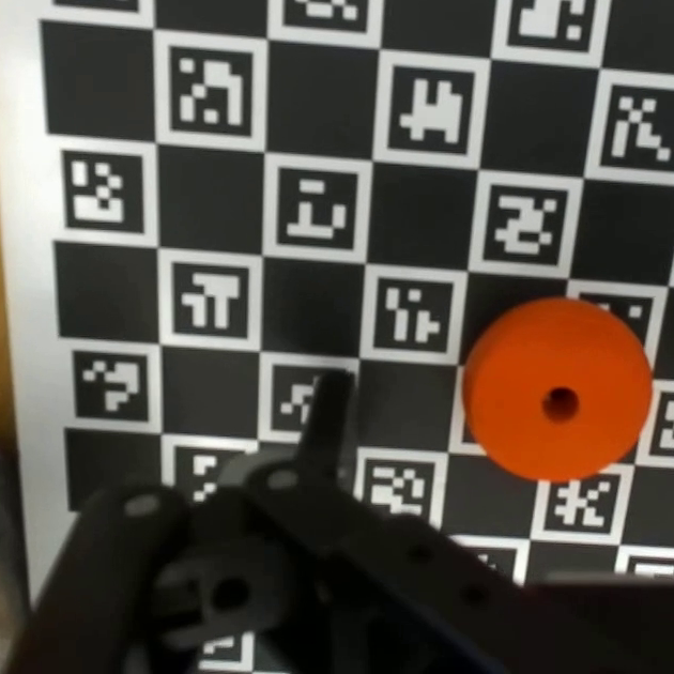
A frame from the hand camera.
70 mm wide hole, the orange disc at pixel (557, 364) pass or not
Yes
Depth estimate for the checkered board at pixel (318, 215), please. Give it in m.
Around 0.149 m
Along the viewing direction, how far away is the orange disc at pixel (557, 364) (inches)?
Around 5.9 in
